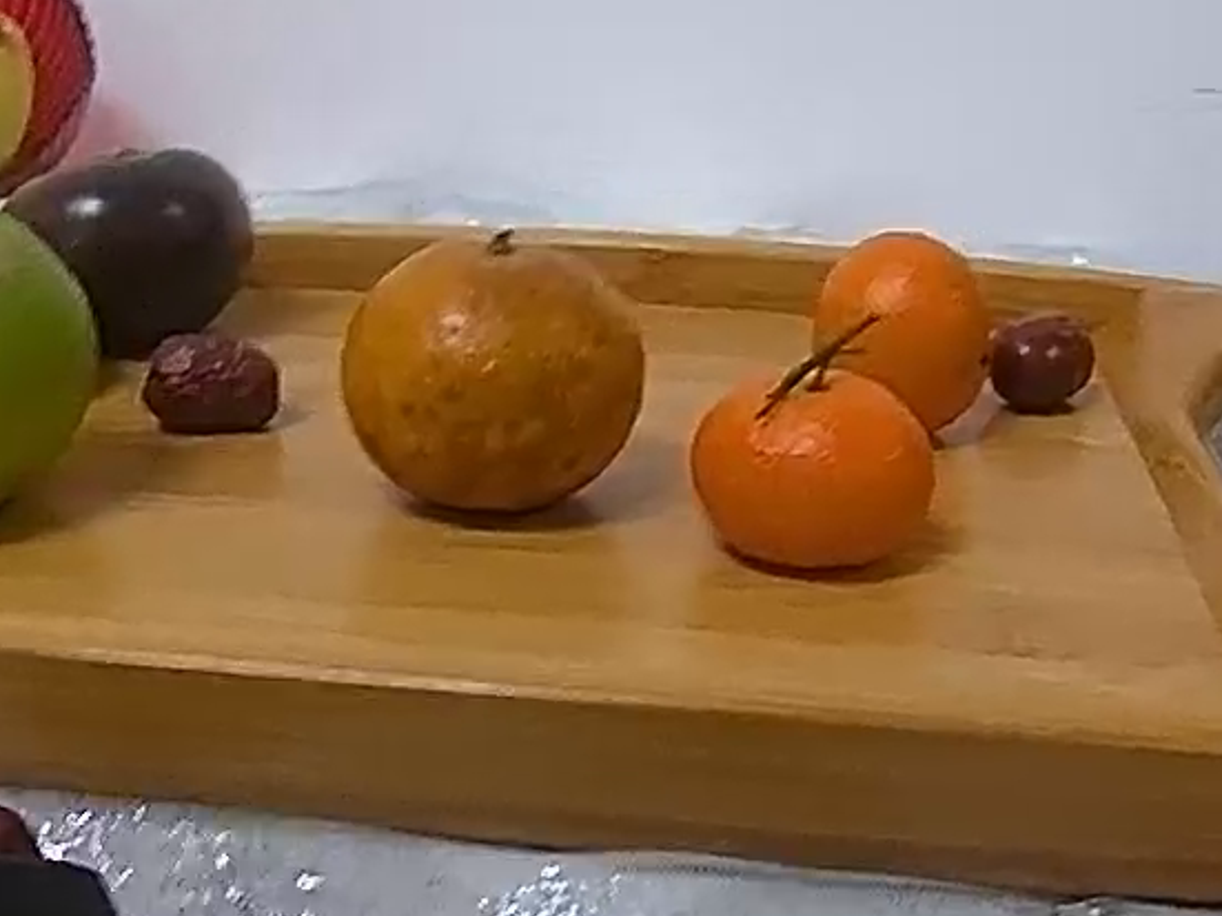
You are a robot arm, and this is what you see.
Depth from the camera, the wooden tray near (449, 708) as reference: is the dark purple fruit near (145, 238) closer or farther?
farther

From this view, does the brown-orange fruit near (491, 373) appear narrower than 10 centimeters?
Yes

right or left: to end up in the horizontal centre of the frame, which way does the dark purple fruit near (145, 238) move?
right

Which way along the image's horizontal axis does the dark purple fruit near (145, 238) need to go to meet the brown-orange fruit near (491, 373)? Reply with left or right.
right

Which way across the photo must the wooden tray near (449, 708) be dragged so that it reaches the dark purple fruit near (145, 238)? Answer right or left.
left

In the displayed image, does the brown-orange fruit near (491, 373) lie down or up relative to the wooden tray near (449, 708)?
up

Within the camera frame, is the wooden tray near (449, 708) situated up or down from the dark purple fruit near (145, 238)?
down

